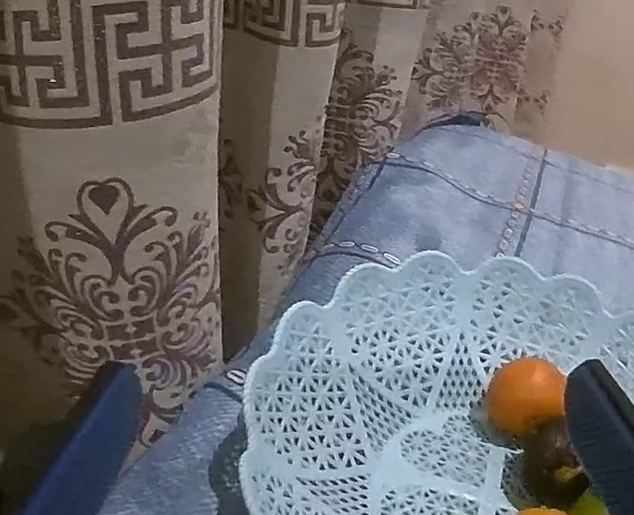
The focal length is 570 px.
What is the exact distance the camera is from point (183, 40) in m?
0.177

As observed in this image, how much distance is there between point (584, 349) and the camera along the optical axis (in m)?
0.265

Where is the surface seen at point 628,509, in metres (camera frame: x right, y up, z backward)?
(0.052, -0.045, -0.080)

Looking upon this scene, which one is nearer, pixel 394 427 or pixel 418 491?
pixel 418 491

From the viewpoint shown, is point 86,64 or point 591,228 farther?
point 591,228

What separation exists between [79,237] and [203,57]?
3.14 inches

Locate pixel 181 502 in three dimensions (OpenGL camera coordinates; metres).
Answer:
(-0.056, -0.100, -0.212)

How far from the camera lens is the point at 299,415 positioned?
223 millimetres

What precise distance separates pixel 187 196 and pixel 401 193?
0.229 meters

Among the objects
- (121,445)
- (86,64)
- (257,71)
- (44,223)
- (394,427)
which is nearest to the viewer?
(121,445)

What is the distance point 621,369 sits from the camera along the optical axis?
0.827ft

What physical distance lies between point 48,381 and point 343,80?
0.311 m

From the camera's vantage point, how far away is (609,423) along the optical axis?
0.090m

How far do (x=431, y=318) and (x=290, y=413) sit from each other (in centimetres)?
9.4

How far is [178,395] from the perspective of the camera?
265mm

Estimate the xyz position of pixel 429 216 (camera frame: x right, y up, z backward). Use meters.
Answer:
(0.079, 0.029, -0.394)

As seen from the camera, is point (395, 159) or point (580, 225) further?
point (395, 159)

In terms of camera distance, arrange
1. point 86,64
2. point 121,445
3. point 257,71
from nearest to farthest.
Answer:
point 121,445 < point 86,64 < point 257,71

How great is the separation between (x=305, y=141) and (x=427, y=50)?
0.352 meters

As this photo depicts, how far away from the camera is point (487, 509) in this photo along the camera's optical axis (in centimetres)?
21.8

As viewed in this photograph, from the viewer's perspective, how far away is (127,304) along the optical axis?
0.219 meters

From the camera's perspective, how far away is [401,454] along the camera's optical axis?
242 millimetres

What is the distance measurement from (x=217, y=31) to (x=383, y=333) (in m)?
0.154
